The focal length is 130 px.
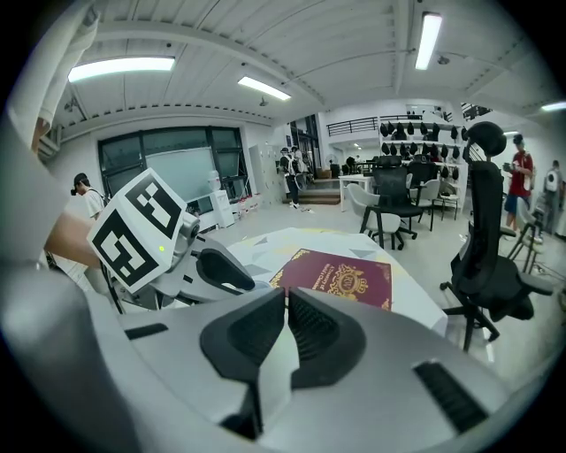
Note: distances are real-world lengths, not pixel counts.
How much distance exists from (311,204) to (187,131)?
3.69 metres

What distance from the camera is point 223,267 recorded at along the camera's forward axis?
16.9 cm

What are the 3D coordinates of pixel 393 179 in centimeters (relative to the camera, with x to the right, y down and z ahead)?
(148.6, -62.5, 154.4)

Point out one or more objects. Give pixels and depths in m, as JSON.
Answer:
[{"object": "book", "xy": [340, 276], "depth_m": 0.238}]

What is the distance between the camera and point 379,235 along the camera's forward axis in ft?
3.26

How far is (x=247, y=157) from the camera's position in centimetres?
347.1

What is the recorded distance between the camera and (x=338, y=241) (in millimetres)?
439

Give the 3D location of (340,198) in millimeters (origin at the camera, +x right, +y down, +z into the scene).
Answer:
(1361, -658, 3379)

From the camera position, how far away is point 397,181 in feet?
4.98

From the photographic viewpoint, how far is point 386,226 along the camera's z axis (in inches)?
40.63

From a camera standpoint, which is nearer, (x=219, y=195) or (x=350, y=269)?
(x=350, y=269)

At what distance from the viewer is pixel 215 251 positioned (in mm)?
163

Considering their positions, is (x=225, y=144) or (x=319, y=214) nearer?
(x=319, y=214)

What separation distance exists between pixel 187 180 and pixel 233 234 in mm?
1810

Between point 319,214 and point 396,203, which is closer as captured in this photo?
point 396,203

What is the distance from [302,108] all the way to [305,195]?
8.509 ft

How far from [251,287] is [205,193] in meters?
3.59

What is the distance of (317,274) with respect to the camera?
0.832 ft
